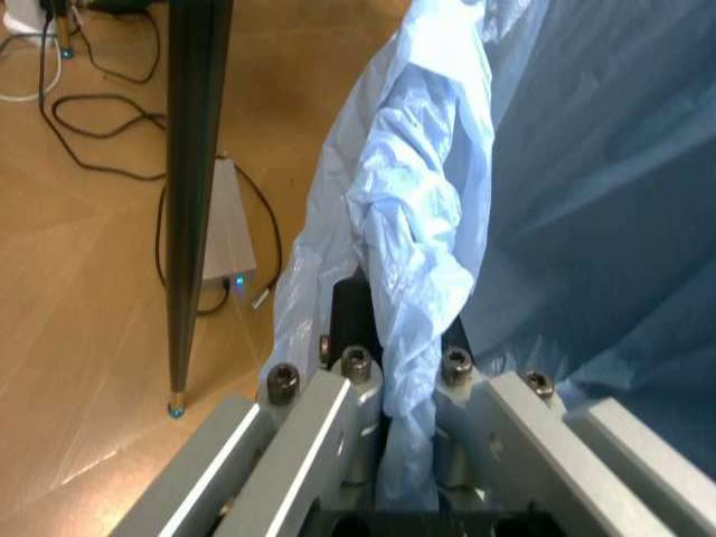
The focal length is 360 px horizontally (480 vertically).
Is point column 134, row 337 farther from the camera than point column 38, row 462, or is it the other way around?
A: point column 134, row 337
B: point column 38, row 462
A

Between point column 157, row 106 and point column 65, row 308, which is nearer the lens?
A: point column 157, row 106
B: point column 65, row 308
B

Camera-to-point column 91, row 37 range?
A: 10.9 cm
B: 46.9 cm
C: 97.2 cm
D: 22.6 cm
C

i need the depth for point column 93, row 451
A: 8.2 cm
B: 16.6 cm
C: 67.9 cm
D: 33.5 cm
C

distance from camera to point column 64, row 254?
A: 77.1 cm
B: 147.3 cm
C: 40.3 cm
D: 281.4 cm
A

